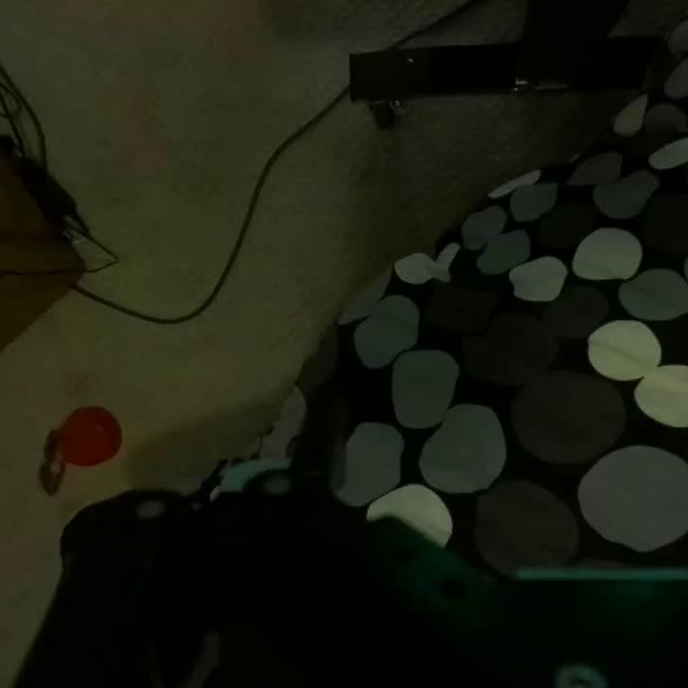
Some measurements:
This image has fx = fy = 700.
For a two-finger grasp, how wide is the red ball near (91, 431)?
Maybe 0.135 m.
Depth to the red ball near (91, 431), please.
Close to 1.436 m.
